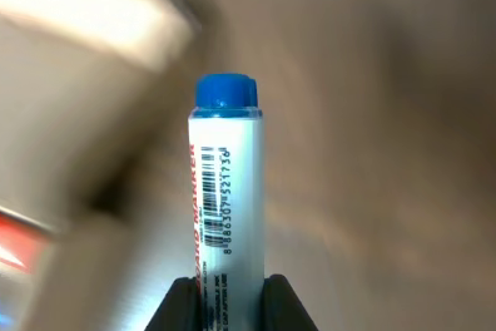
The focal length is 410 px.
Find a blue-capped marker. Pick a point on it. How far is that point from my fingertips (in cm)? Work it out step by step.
Where the fingertips would meet: pixel (237, 307), depth ≈ 9.5 cm
Blue-capped marker: pixel (226, 123), depth ≈ 7.2 cm
Ahead = object depth - fingertip depth = 7.2 - 9.5 = -2.3 cm
Right of the fingertips ≈ -0.2 cm
Down from the fingertips ≈ -4.1 cm
Total distance = sqrt(ahead^2 + right^2 + down^2) = sqrt((-2.3)^2 + (-0.2)^2 + (-4.1)^2) = 4.7 cm
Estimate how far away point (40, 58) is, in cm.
26.9
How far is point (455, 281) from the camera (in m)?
0.230
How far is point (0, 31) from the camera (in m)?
0.273
